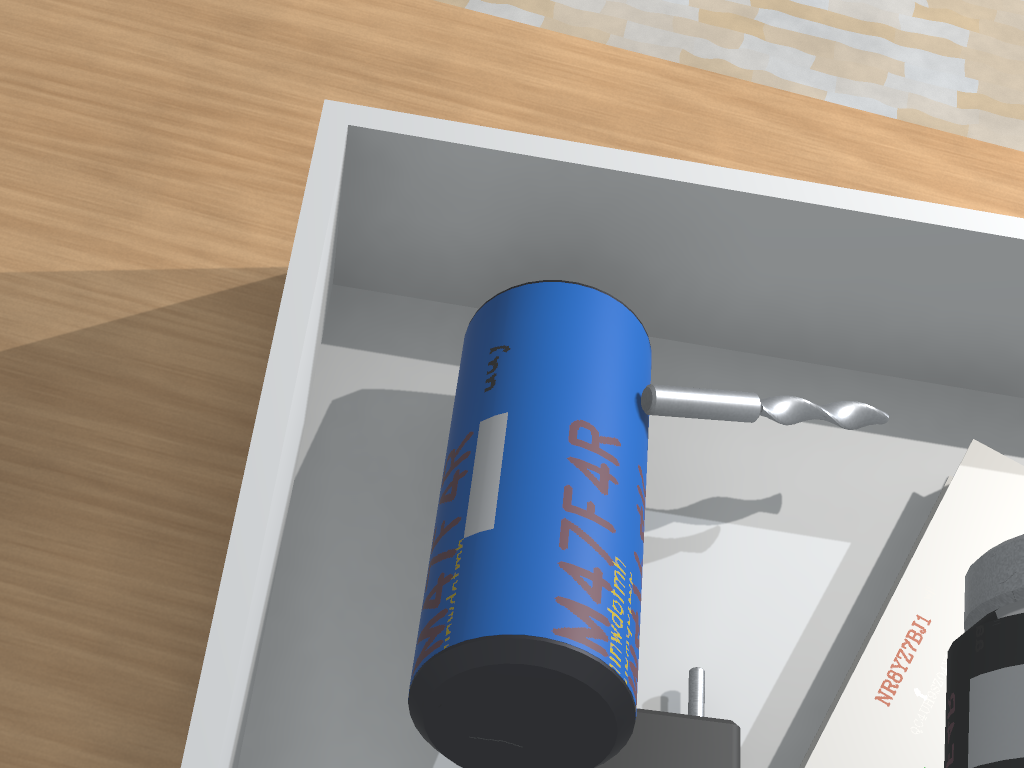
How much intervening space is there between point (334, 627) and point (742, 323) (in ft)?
0.505

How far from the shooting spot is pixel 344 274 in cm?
55.3

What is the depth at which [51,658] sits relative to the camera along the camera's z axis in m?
0.482

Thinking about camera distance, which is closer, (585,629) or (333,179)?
(585,629)

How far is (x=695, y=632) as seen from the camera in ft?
1.670

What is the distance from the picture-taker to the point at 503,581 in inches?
16.75

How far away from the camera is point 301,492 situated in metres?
0.516

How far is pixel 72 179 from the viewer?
1.868 ft

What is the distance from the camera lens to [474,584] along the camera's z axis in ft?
1.404

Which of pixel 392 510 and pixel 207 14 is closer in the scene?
pixel 392 510

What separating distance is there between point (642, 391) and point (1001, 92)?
1151 mm

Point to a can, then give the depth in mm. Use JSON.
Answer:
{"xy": [538, 536], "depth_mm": 435}

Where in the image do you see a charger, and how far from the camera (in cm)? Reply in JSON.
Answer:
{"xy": [681, 737], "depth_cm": 47.4}

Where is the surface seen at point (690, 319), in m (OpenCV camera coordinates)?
(0.053, -0.019, 0.554)

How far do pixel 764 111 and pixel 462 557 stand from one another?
0.250 meters

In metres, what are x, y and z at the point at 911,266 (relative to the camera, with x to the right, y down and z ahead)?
(0.113, -0.033, 0.523)

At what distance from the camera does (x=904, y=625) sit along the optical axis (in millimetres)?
495

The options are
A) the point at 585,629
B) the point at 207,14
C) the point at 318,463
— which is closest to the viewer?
the point at 585,629

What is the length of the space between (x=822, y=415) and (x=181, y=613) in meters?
0.181
